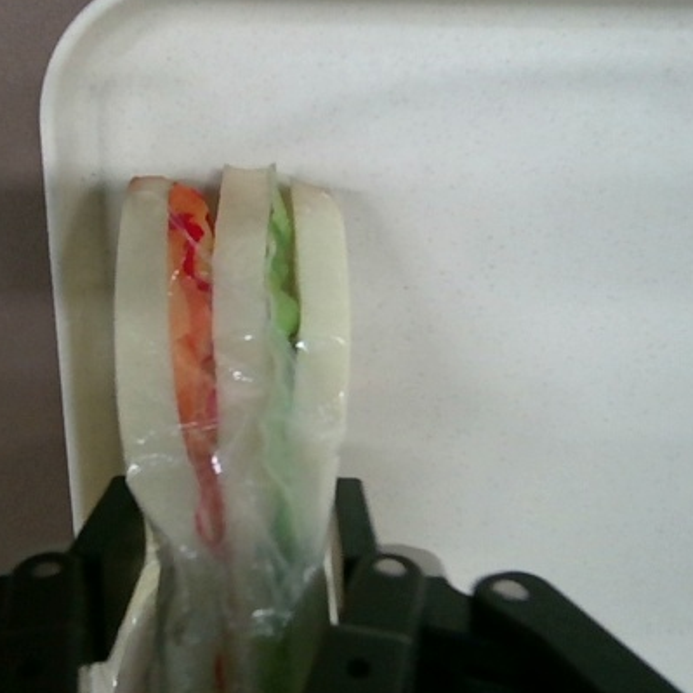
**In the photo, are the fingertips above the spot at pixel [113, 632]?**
yes

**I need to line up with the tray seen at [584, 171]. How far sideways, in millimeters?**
right 86

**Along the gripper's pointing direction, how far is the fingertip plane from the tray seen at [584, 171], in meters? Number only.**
0.018

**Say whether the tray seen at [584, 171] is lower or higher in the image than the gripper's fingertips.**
higher

